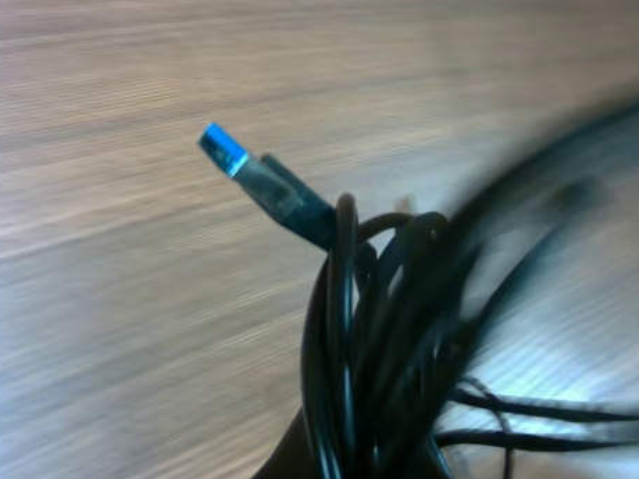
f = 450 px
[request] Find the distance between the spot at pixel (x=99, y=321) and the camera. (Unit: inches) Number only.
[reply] 9.4
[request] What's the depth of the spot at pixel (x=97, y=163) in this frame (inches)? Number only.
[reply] 10.0
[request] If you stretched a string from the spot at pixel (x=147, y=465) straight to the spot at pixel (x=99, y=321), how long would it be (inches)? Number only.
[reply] 3.0
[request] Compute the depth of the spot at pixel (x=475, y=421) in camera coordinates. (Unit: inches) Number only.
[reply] 12.0
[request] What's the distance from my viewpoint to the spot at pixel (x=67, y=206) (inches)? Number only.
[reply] 9.6
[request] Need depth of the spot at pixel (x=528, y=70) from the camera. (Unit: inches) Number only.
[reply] 15.3
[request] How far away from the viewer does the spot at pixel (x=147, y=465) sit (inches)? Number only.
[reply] 9.2
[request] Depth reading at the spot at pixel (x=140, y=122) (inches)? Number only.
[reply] 10.4
